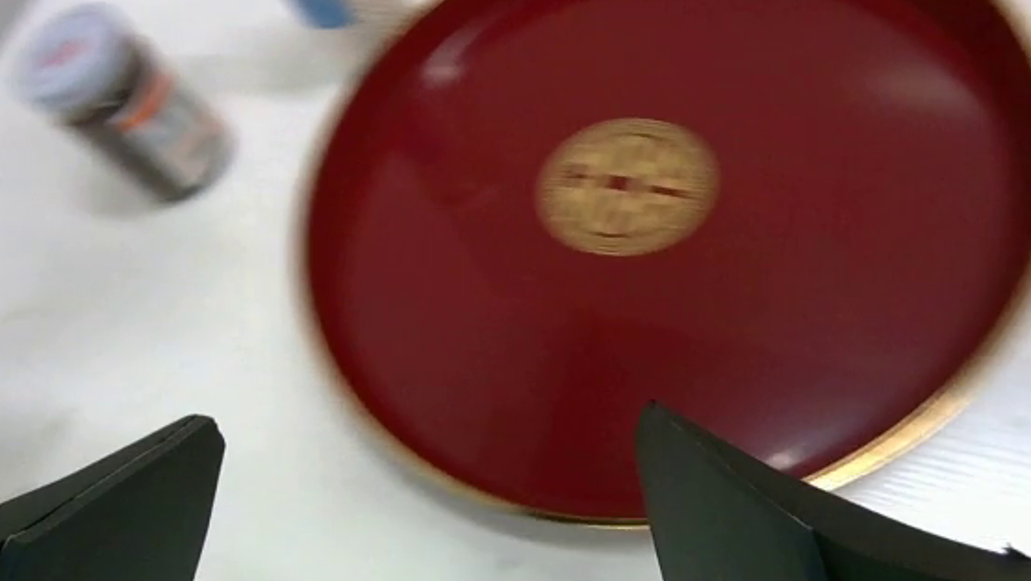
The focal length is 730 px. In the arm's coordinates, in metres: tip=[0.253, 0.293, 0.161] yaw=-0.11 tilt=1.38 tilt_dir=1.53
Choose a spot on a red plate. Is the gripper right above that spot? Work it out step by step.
Red plate: pixel (700, 160)
Where the gripper would land: (579, 557)
Gap right in the picture ≈ 0.070 m
Gap up in the picture ≈ 0.158 m
Picture right, in the arm's axes = (cos(yaw), sin(yaw)) = (cos(-0.11), sin(-0.11)) = (0.994, -0.110)
Picture up, in the arm's axes = (-sin(yaw), cos(yaw)) = (0.110, 0.994)
Move = gap right * picture right + gap up * picture up = 0.070 * (0.994, -0.110) + 0.158 * (0.110, 0.994) = (0.087, 0.149) m
Goal = tip + move = (0.253, 0.293) + (0.087, 0.149) = (0.340, 0.442) m
Length of the move = sqrt(0.087^2 + 0.149^2) = 0.173 m
Lined up (within 0.02 m)? 0.173 >= 0.02, so no
